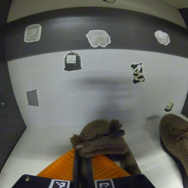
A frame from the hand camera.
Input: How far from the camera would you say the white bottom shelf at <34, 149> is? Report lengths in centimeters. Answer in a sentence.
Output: From the viewpoint of this photo, the white bottom shelf at <34, 149> is 19.9 cm away.
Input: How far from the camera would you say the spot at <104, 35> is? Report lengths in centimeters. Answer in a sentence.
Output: From the viewpoint of this photo, the spot at <104, 35> is 20.4 cm away.
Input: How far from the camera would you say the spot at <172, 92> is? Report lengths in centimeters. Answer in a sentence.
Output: From the viewpoint of this photo, the spot at <172, 92> is 27.1 cm away.
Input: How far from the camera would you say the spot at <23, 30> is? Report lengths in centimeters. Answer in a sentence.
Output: From the viewpoint of this photo, the spot at <23, 30> is 18.0 cm away.
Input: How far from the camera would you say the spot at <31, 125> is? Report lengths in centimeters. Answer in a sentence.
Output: From the viewpoint of this photo, the spot at <31, 125> is 27.5 cm away.
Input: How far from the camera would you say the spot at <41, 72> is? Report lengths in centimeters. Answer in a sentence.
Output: From the viewpoint of this photo, the spot at <41, 72> is 22.5 cm away.
